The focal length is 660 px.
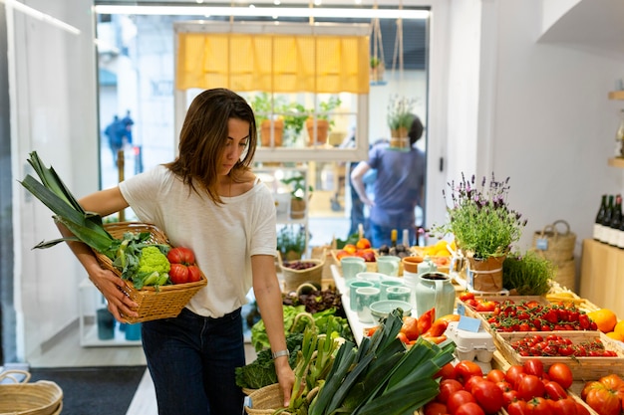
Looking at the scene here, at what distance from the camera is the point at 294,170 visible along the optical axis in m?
4.98

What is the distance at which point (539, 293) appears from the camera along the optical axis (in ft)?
9.84

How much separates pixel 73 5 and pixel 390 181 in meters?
2.68

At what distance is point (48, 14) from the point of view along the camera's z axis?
439 centimetres

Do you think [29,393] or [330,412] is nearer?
[330,412]

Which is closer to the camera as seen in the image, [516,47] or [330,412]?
[330,412]

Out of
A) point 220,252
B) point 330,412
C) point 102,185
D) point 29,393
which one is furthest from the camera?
point 102,185

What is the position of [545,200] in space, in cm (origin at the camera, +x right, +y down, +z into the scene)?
(164, -5, 460)

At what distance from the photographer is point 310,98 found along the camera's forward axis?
4.80 meters

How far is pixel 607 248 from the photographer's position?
420 cm

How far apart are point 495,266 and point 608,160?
1931 millimetres

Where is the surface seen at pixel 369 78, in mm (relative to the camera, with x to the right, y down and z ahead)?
(413, -934, 4727)

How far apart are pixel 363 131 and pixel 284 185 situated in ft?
2.41

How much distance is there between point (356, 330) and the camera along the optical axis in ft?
9.16

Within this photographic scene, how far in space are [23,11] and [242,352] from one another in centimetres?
289

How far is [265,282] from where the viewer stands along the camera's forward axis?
233cm

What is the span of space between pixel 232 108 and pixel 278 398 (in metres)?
1.01

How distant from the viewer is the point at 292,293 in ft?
13.0

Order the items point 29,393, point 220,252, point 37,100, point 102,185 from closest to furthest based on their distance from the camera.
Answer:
point 220,252, point 29,393, point 37,100, point 102,185

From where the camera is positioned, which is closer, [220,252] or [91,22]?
[220,252]

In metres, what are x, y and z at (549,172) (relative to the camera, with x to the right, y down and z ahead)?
(1.66, -0.24, 4.57)

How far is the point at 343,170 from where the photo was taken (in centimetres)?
517

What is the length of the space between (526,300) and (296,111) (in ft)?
8.03
